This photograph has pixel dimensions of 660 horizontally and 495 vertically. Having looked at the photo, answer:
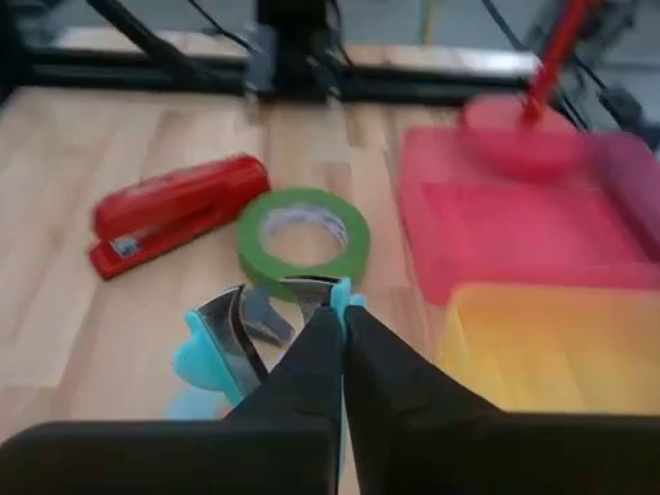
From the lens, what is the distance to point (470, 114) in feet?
1.840

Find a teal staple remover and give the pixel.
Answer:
[211, 349]

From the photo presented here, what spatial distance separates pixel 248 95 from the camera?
0.577 metres

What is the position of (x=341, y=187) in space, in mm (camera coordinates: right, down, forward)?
(11, -65, 485)

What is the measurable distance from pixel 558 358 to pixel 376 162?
274 mm

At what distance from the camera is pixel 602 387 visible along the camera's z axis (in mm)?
359

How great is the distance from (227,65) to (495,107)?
0.359 metres

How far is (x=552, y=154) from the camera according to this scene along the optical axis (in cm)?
51.0

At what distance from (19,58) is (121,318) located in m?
0.416

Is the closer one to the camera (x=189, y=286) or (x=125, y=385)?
(x=125, y=385)

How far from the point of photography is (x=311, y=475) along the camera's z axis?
0.114ft

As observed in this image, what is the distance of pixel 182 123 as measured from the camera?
1.754 feet

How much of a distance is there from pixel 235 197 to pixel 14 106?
350 mm

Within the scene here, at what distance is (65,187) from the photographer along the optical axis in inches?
17.34

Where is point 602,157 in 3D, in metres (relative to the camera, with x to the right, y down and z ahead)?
(0.299, -0.099, 0.511)

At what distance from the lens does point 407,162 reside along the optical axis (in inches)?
17.69

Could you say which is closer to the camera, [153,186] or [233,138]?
[153,186]

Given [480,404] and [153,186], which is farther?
[153,186]
